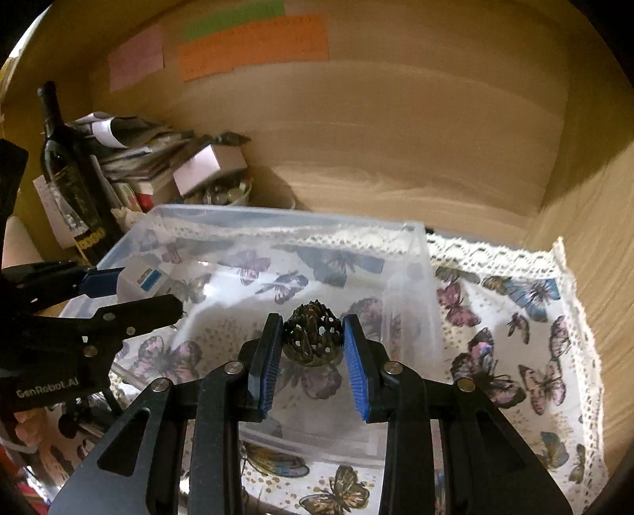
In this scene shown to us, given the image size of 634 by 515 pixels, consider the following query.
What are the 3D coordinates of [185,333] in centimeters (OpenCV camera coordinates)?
(-11.0, 6.2, 18.9)

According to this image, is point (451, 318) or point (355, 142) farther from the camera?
point (355, 142)

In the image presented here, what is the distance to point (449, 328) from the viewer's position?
0.183 m

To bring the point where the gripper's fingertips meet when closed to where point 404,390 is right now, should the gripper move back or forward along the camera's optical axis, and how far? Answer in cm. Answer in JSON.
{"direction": "back", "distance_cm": 6.3}

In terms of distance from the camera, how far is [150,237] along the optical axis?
21.1 centimetres

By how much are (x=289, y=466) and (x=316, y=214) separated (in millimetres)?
182

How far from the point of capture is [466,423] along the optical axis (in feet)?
0.161

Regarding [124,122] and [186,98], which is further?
[186,98]

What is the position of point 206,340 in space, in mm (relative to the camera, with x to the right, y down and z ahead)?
(-88, 65, 185)

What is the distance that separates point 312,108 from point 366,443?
0.324 meters

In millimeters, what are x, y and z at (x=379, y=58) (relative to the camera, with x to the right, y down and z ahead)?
(72, -218, 186)

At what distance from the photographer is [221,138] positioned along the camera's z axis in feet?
0.822

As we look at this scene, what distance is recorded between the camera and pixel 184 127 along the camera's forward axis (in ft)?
0.944

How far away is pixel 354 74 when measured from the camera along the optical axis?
0.677ft

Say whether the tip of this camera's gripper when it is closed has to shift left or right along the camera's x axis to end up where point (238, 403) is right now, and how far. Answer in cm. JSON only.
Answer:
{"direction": "left", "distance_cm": 2.4}

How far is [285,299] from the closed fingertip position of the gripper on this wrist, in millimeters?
91

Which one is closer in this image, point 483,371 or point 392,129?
point 483,371

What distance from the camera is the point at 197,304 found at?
0.699 ft

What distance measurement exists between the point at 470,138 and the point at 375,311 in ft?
0.756

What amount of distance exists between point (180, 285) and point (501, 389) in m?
0.318

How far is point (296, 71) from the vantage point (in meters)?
0.216

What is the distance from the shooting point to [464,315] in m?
0.191

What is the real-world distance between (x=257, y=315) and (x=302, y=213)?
94 mm

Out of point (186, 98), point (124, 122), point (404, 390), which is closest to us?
point (404, 390)

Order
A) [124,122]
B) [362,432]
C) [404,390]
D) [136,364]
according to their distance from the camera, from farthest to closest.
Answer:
[124,122] → [136,364] → [362,432] → [404,390]

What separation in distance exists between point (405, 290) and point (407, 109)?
19.9cm

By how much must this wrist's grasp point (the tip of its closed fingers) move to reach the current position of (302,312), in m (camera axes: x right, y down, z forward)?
(-0.005, -0.013, -0.015)
